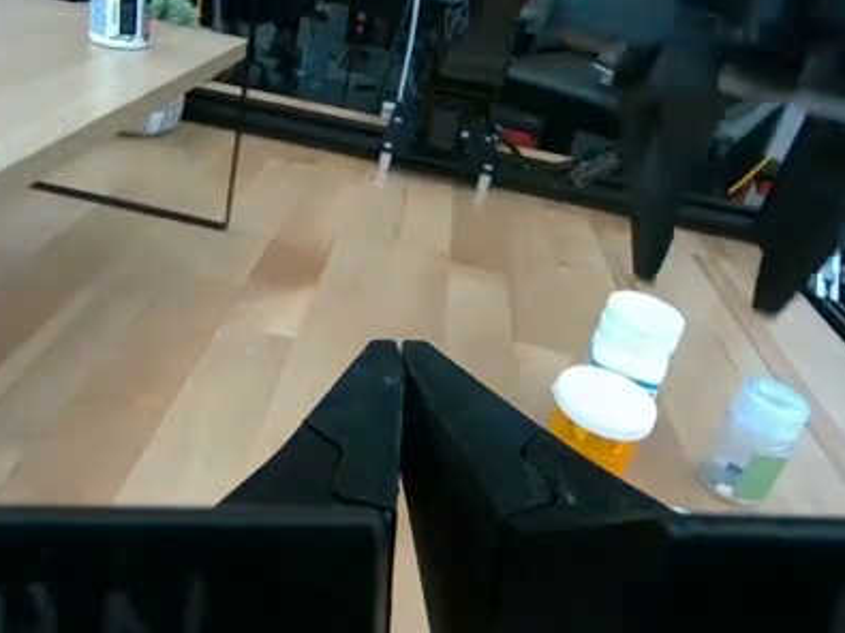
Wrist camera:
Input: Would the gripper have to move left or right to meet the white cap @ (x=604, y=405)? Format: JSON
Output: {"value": "right"}
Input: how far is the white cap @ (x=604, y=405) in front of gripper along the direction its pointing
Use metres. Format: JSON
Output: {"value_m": 0.18}
